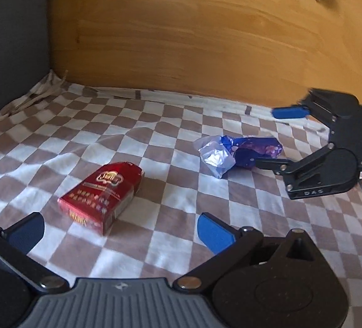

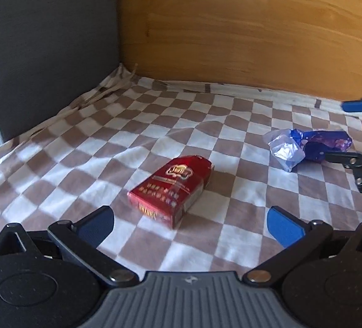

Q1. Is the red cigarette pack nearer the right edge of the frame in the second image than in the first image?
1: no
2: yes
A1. 2

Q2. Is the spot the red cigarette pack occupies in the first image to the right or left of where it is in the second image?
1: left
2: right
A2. 1

